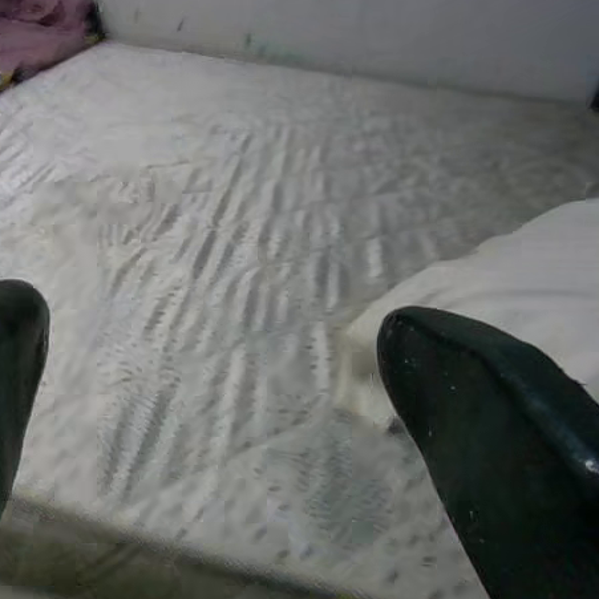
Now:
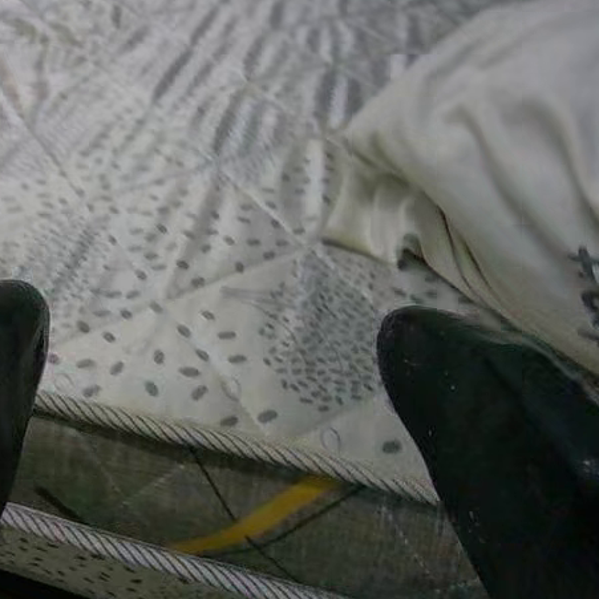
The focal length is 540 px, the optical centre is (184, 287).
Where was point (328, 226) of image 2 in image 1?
[336, 400]
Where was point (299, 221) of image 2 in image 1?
[314, 393]
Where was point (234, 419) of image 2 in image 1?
[286, 552]
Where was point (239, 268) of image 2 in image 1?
[276, 433]
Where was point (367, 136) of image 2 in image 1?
[365, 341]
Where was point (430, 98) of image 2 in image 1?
hidden
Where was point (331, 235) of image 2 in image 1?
[339, 408]
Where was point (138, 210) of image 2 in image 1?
[197, 380]
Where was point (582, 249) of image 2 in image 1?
hidden
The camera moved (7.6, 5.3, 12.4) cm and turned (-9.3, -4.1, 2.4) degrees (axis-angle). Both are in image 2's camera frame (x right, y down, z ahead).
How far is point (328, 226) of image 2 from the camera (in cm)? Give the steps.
In image 1: (336, 400)
Lens distortion: small
Without the rotation = (336, 400) rotated by (9.3, 4.1, -2.4) degrees = (378, 305)
Disparity in y = 305 - 226 = 79 px
Pixels from centre = 305 - 287 = 18 px
Depth = (focal length * move down - pixels from centre * move ahead) / disparity = (540 * 5.3 - 18 * 12.4) / 79 = (2862 - 223.2) / 79 = 2638.8 / 79 = 33.4 cm
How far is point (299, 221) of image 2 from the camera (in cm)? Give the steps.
In image 1: (314, 393)
Lens distortion: small
Without the rotation = (314, 393) rotated by (9.3, 4.1, -2.4) degrees = (356, 299)
Disparity in y = 299 - 221 = 78 px
Pixels from centre = 299 - 287 = 12 px
Depth = (focal length * move down - pixels from centre * move ahead) / disparity = (540 * 5.3 - 12 * 12.4) / 78 = (2862 - 148.8) / 78 = 2713.2 / 78 = 34.8 cm
